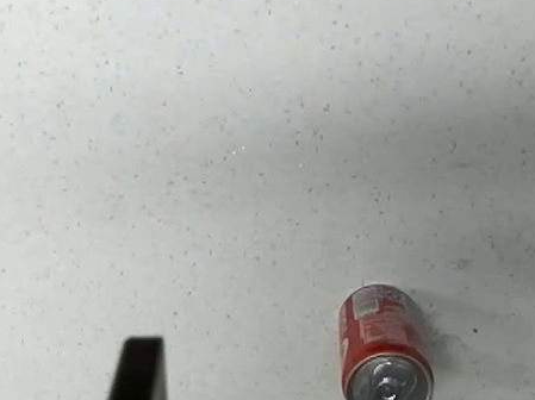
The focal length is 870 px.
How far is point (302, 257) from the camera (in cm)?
62.0
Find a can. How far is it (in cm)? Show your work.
Pixel: (389, 374)
Opposite edges: (341, 365), (421, 345)
Apparent size = √((421 − 341)² + (365 − 345)²) = 82 px
Real size ≈ 5.1 cm
Distance from the camera = focal length × real size / apparent size = 870 × 5.1 / 82 = 54.1 cm
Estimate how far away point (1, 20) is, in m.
0.574
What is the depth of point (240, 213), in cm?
61.2
